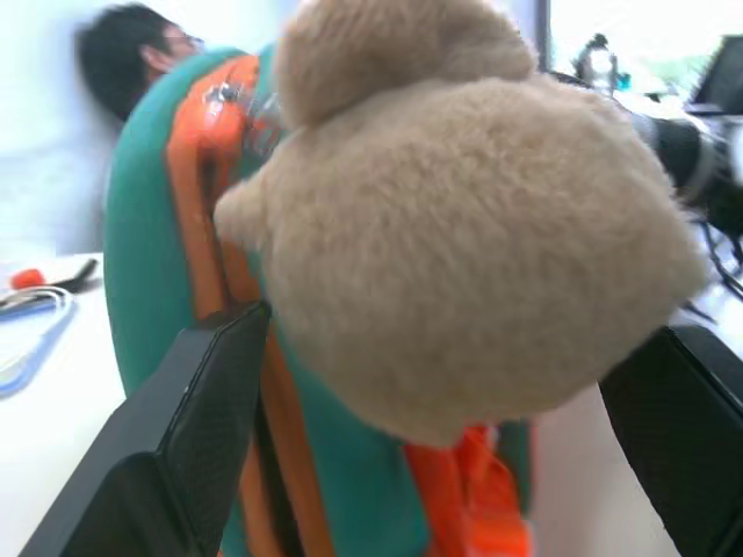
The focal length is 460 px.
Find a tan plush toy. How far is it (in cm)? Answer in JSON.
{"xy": [468, 231], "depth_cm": 6.7}
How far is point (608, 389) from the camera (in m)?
0.08
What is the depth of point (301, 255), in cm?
7.4
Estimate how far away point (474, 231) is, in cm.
6.7
